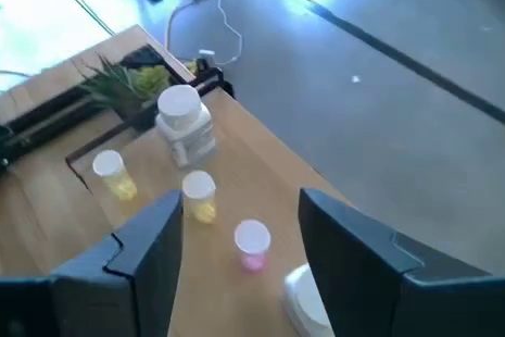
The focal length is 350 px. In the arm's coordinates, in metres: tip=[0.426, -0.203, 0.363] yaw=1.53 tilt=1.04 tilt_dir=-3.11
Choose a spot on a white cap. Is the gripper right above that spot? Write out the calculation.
White cap: at (253, 237)
Going straight down, the gripper lands: below the picture
Offset right in the picture ~ 0.000 m
Offset up in the picture ~ 0.057 m
Picture right, in the arm's axes = (cos(yaw), sin(yaw)) = (cos(1.53), sin(1.53)) = (0.041, 0.999)
Picture up, in the arm's axes = (-sin(yaw), cos(yaw)) = (-0.999, 0.041)
Move = offset right * picture right + offset up * picture up = 0.000 * (0.041, 0.999) + 0.057 * (-0.999, 0.041) = (-0.057, 0.002) m
Goal = tip + move = (0.426, -0.203) + (-0.057, 0.002) = (0.369, -0.201) m
Length of the move = sqrt((-0.057)**2 + 0.002**2) = 0.057 m
Lined up (within 0.02 m)? 0.057 >= 0.02, so no
